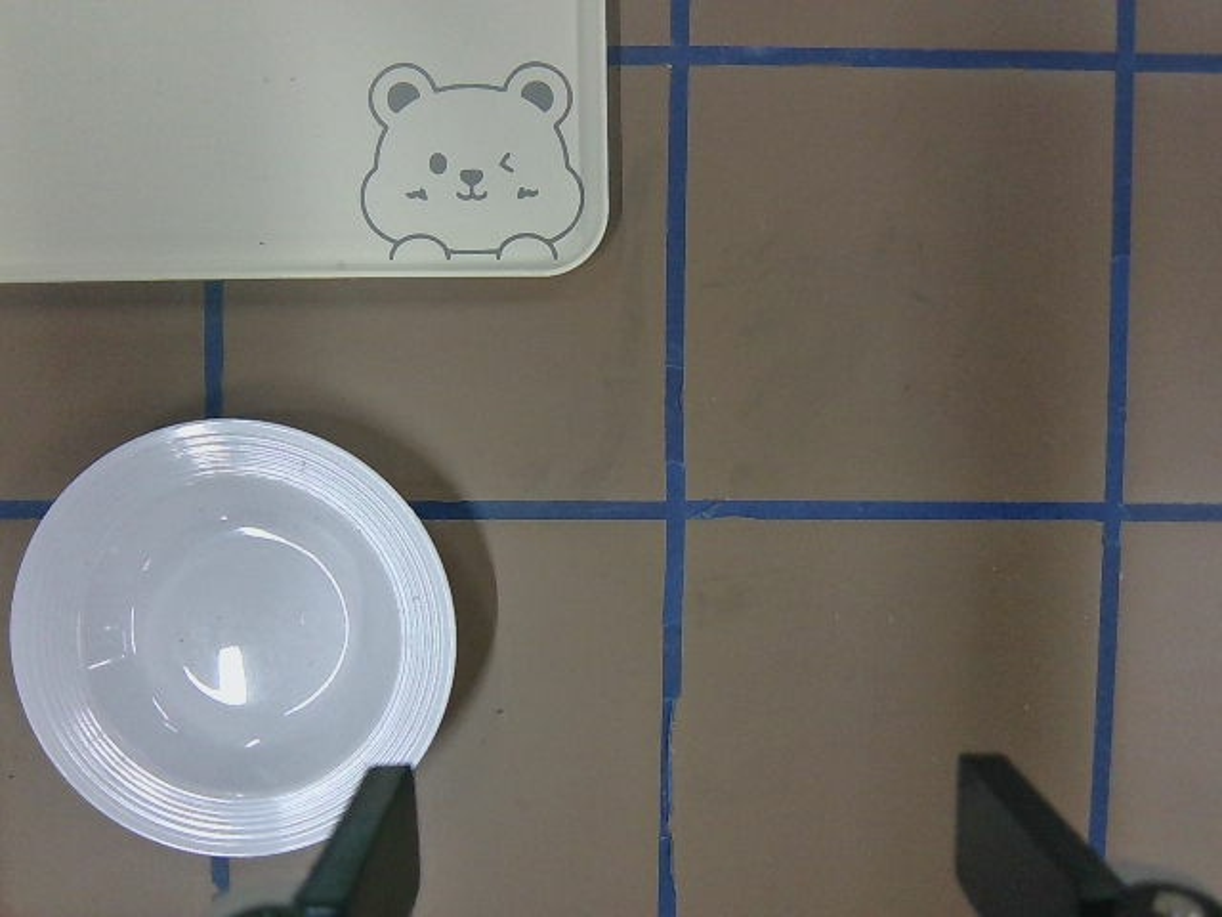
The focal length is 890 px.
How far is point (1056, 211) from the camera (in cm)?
47.1
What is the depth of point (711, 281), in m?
0.471
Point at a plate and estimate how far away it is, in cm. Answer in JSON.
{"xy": [235, 610], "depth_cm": 47.0}
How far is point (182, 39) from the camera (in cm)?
45.7
